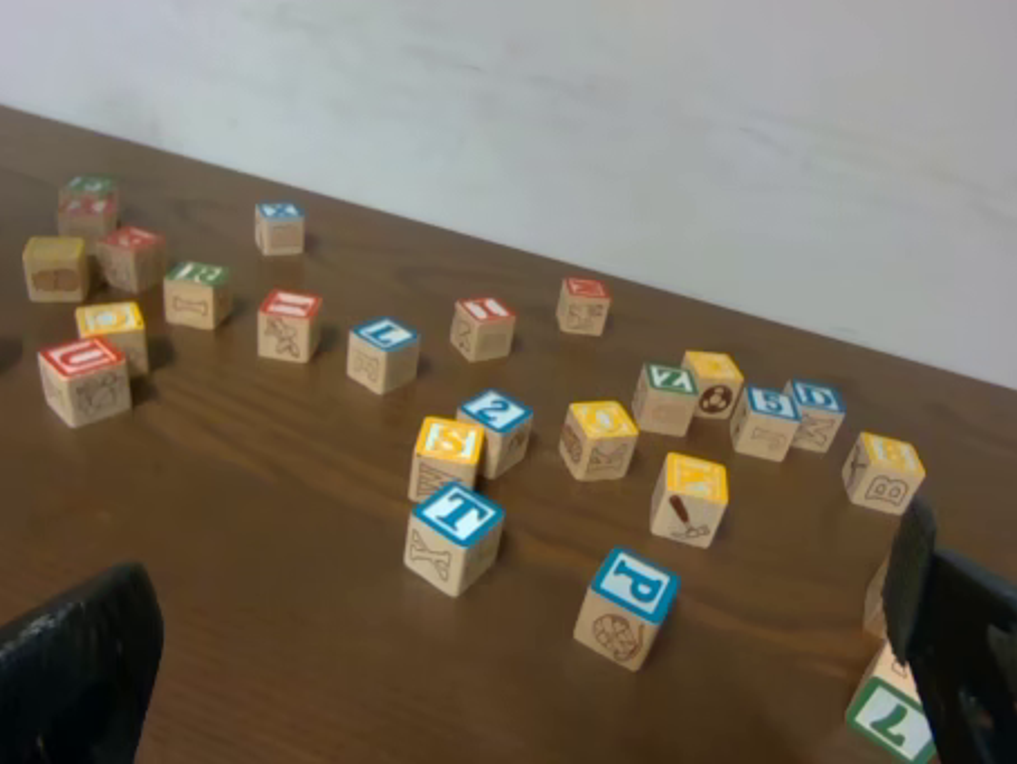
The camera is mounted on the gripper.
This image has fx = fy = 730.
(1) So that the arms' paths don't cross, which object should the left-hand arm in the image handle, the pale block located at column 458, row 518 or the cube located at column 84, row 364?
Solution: the cube
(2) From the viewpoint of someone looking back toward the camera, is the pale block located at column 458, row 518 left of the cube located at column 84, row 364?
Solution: yes
